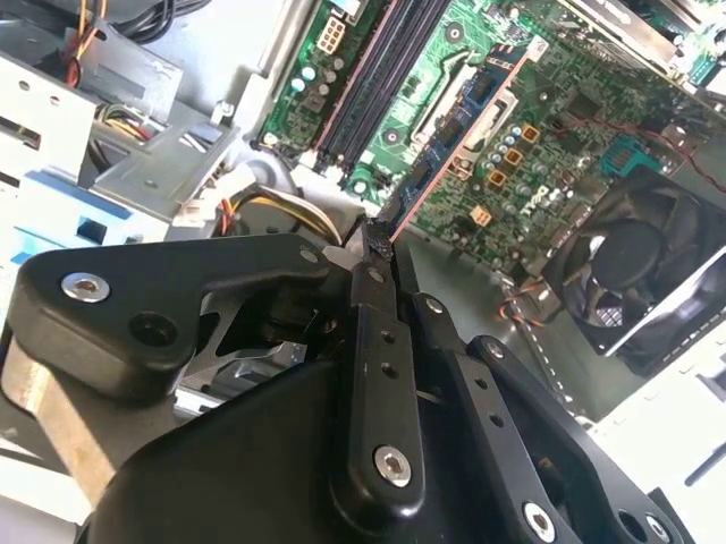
is point column 260, row 261 more distant from the lens than point column 593, row 125
No.
is point column 233, row 136 more distant from the lens than point column 43, row 516
No.
is point column 101, row 36 more distant from the lens than point column 281, row 333
Yes.
How long would a straight line from point column 233, row 136 to point column 101, row 36 be? Tell me briefly.
Between point column 233, row 136 and point column 101, row 36, the distance is 8.7 cm.
What's the length of the vector from point column 281, row 333 to point column 43, row 516? Tell me briefly.
Between point column 281, row 333 and point column 43, row 516, the distance is 41.2 cm.
Need depth of point column 458, row 425 from the camera. Tell me briefly.
From the lens, point column 458, row 425 is about 8.0 cm away.
